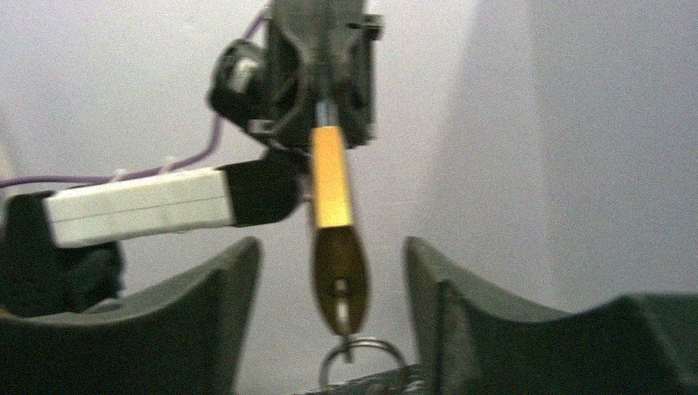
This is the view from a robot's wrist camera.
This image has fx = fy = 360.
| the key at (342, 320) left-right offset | 0.2 in right |
